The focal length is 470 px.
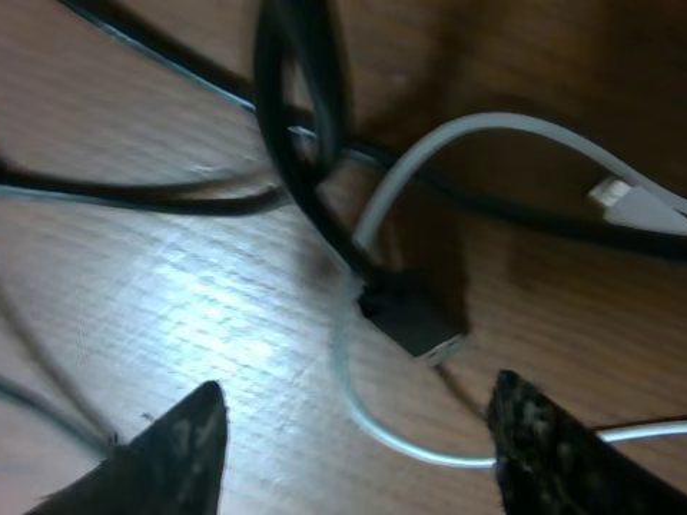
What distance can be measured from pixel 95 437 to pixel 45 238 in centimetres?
6.4

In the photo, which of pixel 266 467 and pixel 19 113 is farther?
pixel 266 467

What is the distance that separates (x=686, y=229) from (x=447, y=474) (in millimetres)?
94

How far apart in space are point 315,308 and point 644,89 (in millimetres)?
97

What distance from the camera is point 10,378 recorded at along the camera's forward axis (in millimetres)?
140

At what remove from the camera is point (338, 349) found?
0.428 feet

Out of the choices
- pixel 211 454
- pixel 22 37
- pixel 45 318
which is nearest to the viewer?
pixel 211 454

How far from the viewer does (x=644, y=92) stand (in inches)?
4.23

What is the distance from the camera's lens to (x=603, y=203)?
115 millimetres

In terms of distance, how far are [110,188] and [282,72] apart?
0.179 ft

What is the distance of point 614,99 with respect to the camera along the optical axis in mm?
108

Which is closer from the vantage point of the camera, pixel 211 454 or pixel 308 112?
pixel 211 454

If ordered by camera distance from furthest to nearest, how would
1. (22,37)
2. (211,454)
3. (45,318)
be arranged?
(45,318) > (22,37) > (211,454)

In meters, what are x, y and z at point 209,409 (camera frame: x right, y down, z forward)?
(-0.026, 0.030, 0.091)

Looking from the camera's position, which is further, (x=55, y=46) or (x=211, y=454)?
(x=55, y=46)

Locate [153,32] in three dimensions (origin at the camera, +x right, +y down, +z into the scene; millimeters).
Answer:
(-45, -54, 110)

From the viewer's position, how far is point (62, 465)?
147mm

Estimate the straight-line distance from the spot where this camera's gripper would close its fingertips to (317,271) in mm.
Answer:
43

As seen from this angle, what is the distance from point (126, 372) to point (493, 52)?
13.1 cm

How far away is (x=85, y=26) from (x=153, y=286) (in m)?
0.067

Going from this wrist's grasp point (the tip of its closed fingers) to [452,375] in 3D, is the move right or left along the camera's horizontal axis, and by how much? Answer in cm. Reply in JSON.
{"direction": "right", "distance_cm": 3.0}

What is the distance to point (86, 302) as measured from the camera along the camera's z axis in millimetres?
131

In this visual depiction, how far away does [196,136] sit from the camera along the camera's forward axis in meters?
0.117

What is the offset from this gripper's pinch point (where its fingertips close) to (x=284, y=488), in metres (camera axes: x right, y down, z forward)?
(-0.019, 0.038, 0.050)

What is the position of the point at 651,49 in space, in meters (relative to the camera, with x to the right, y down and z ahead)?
(0.071, -0.048, 0.105)

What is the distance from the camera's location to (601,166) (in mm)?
113

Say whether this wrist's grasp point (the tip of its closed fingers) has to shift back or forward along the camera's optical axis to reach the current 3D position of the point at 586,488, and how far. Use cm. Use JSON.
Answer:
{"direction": "back", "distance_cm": 3.6}
